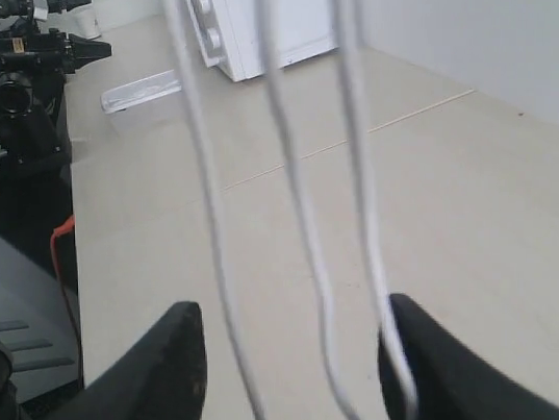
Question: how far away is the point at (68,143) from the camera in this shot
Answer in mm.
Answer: 1073 mm

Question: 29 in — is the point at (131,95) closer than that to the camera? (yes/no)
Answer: no

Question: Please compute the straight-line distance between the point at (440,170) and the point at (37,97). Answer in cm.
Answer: 78.9 cm

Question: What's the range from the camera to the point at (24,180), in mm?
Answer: 1058 mm

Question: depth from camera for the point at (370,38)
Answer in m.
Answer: 1.153 m

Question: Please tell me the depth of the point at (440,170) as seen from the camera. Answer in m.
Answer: 0.716 m

